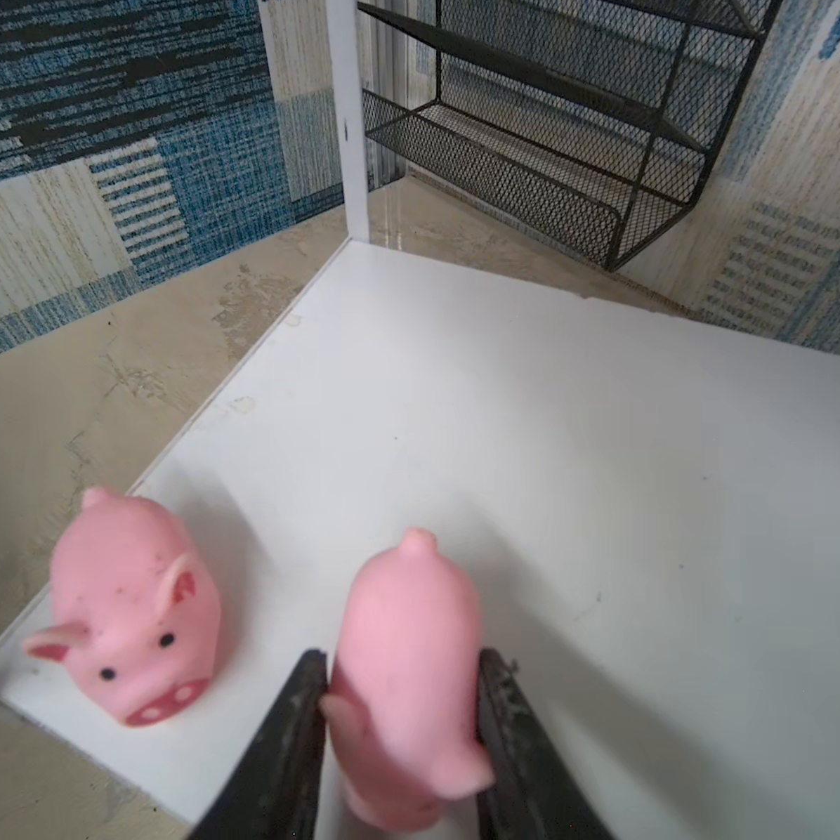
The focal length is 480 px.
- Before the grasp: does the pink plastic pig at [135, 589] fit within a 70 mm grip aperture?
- Yes
